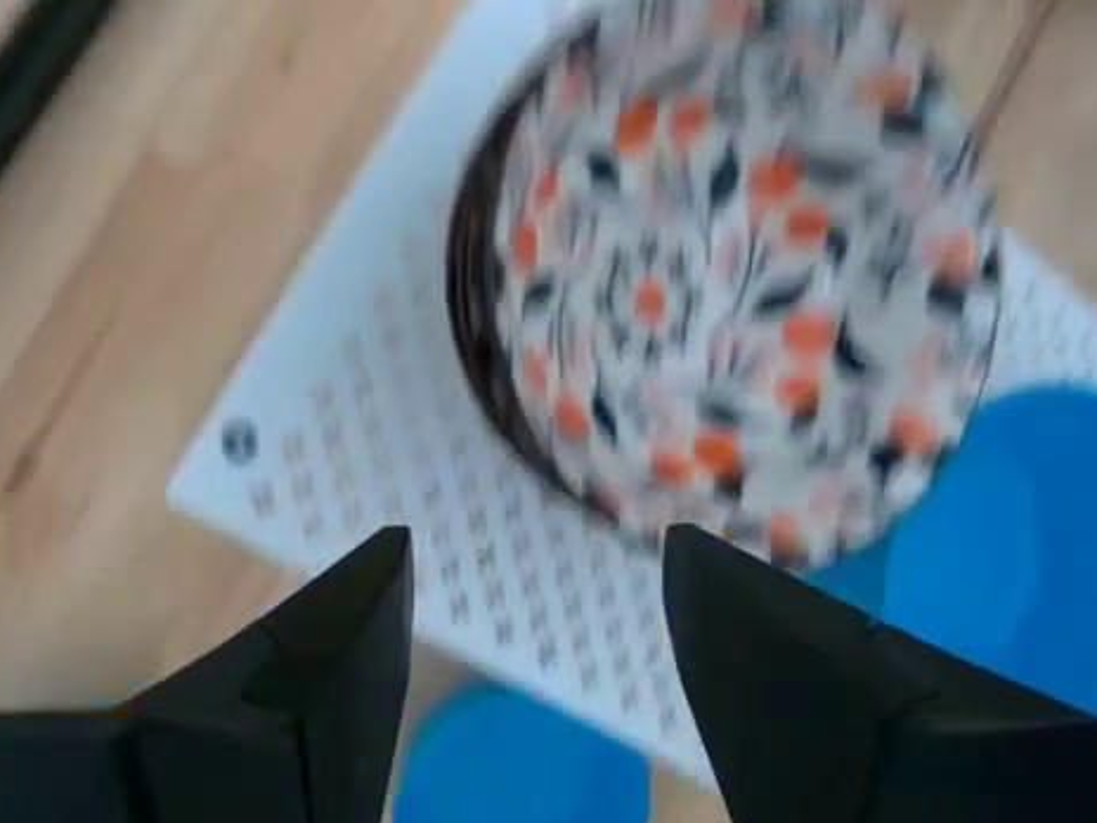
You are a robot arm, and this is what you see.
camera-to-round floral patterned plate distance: 18.1 cm.
